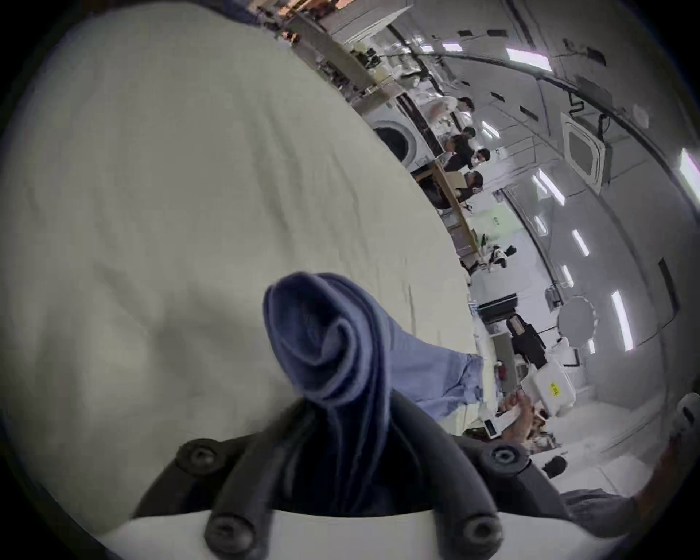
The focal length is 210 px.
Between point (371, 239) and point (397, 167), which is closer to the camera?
point (371, 239)

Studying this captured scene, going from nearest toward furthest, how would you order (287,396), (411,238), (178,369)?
1. (178,369)
2. (287,396)
3. (411,238)

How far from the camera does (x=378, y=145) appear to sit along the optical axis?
690 millimetres

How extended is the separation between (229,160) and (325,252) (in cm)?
12.9

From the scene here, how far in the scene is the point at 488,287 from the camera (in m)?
4.352

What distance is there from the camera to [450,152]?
1.976 m

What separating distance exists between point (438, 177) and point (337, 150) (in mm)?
1518

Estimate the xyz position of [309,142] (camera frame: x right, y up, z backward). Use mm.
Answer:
(-61, 205, -262)

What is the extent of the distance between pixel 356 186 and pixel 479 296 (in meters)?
5.236

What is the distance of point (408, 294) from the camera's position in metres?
0.346

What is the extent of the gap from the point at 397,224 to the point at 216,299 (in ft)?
1.305

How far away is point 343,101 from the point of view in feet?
2.008

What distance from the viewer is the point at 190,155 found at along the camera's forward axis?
0.111 meters

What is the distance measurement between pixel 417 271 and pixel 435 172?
4.795 feet

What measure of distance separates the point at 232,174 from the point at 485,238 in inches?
184.58

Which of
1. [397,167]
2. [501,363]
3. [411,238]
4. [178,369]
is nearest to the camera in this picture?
[178,369]

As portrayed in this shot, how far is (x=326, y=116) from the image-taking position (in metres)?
0.371

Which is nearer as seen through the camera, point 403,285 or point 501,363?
point 403,285

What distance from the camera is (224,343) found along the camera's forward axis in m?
0.105

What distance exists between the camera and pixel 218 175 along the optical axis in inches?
5.12

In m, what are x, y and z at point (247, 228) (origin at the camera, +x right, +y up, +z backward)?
(-0.079, 0.040, -0.143)

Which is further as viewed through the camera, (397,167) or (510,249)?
(510,249)

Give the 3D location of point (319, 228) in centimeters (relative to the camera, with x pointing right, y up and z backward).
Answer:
(-3.3, 5.5, -21.3)
